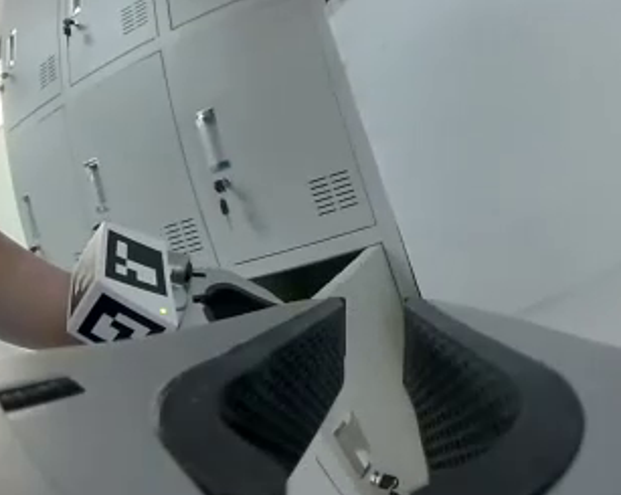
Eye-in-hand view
Along the optical axis, what's the offset from point x=486, y=362 to point x=221, y=199? Roughly 435 mm.
How far apart, point to point, are point x=567, y=100 and point x=332, y=152? Roughly 358 mm.
Please compare point x=567, y=100 and point x=332, y=152 and say which is nearer to the camera. Point x=567, y=100.
what's the real distance point x=516, y=59 to point x=524, y=304 Roughly 341 mm.
